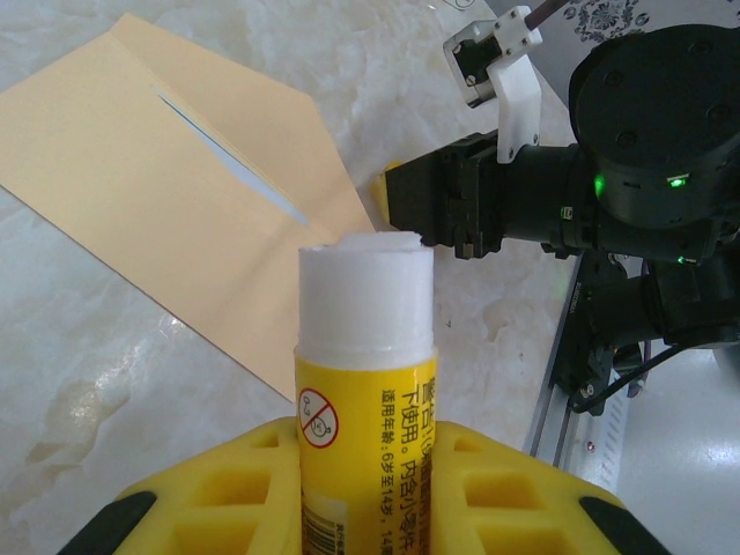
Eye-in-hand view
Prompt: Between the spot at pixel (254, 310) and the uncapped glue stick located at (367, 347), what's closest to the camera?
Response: uncapped glue stick located at (367, 347)

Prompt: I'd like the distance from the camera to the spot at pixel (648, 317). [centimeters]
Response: 40.4

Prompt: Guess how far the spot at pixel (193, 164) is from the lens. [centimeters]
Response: 27.4

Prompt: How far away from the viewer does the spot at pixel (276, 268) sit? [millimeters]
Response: 287

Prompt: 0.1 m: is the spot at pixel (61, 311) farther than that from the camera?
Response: Yes.

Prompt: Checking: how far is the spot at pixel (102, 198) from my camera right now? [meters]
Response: 0.240

